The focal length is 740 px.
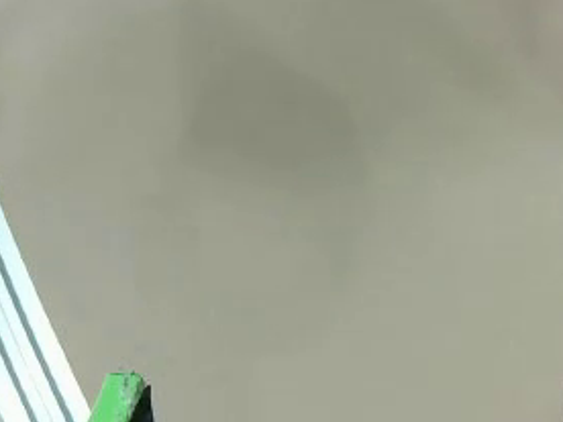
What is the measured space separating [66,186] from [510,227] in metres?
0.277

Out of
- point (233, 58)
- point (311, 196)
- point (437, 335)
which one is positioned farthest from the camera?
point (233, 58)

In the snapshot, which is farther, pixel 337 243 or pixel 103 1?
pixel 103 1

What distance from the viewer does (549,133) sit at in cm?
42.7

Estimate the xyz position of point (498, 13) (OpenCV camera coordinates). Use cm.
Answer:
(13.8, -12.7, 45.0)

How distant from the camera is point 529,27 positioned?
44.5cm

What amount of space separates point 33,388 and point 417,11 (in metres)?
0.424

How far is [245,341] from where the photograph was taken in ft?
1.398

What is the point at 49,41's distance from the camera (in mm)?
493

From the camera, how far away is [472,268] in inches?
16.40

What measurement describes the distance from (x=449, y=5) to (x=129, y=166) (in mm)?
228

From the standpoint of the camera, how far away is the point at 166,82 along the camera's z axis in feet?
1.548

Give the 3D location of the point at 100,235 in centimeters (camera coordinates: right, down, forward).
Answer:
(-11.2, 1.5, 45.4)

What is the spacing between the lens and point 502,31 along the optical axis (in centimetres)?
44.7

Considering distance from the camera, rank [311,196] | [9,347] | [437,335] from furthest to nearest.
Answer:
[9,347] → [311,196] → [437,335]

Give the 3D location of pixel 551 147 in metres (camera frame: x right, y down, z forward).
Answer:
(0.162, -0.038, 0.425)

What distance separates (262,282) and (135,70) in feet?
0.540

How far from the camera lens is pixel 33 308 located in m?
0.606

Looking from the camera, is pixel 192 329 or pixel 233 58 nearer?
pixel 192 329

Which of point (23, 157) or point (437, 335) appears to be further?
point (23, 157)

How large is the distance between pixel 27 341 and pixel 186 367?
236 mm

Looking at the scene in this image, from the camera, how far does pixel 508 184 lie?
42.4 centimetres

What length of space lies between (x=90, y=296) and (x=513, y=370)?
255 mm
